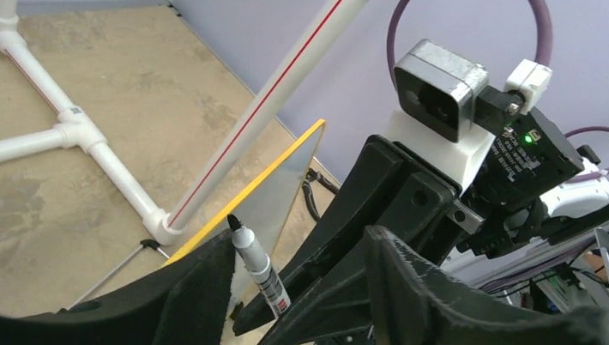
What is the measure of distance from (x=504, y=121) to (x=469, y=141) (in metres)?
0.022

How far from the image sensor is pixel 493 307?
0.071 meters

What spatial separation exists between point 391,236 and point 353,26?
714 millimetres

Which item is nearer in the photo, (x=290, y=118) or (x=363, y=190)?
(x=363, y=190)

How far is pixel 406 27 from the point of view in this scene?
0.713 metres

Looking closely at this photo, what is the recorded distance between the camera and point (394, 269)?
0.103 m

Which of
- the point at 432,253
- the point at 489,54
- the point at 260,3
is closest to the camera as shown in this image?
the point at 432,253

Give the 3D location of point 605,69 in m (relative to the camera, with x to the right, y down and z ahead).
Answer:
(0.518, -0.178, 0.597)

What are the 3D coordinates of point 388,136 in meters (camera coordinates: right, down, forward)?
(0.048, -0.020, 0.209)

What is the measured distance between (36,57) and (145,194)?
0.283 metres

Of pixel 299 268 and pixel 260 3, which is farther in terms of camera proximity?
pixel 260 3

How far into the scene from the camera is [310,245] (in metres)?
0.201

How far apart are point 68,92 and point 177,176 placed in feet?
0.668

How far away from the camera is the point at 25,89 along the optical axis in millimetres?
538

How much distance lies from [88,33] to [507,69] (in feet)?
2.507

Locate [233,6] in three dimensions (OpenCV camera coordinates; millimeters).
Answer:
(-163, -385, 860)

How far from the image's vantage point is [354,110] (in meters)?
0.837

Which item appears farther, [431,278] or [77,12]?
[77,12]

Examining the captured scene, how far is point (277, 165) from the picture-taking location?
0.336 metres

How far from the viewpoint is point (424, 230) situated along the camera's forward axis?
0.183 m

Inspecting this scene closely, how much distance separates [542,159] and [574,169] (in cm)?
1.9

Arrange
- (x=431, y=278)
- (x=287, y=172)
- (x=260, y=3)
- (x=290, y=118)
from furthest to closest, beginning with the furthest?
(x=290, y=118)
(x=260, y=3)
(x=287, y=172)
(x=431, y=278)

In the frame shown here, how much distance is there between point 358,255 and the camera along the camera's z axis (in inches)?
7.42
